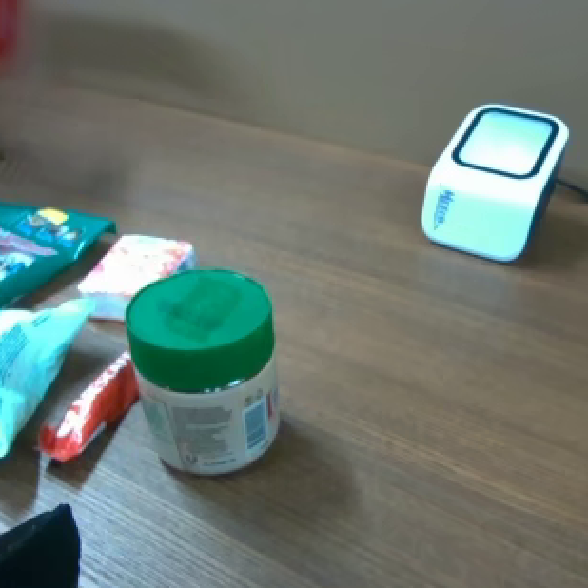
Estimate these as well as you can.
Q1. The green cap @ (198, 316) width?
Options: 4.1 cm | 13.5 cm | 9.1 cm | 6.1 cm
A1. 6.1 cm

